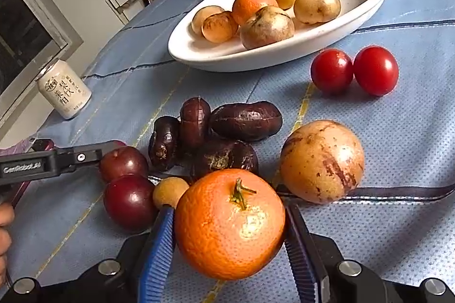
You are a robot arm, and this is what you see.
How wide must the gripper open to fit around the tan round fruit seen at (322, 161)? Answer: Roughly 4.3 cm
the depth at the tan round fruit seen at (322, 161)? Answer: Roughly 13.0 cm
